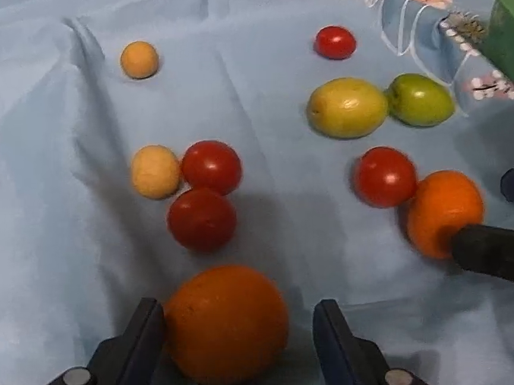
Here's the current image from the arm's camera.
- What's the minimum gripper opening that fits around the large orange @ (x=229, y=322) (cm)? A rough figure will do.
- roughly 4 centimeters
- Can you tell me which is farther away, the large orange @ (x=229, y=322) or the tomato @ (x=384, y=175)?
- the tomato
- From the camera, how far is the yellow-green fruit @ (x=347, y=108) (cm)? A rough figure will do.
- roughly 18 centimeters
